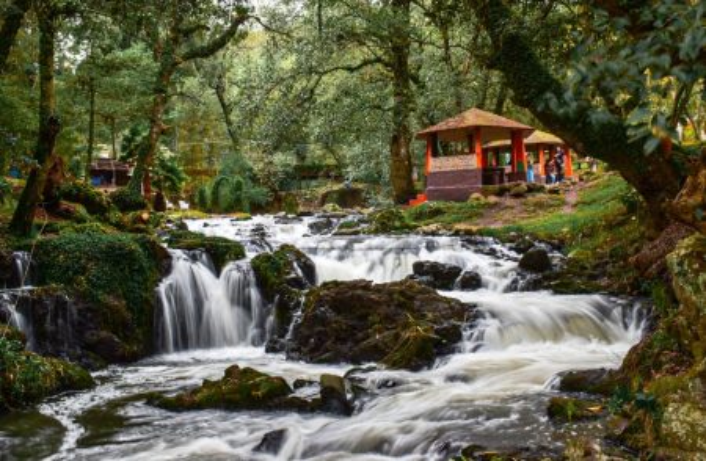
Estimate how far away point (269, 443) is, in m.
6.49
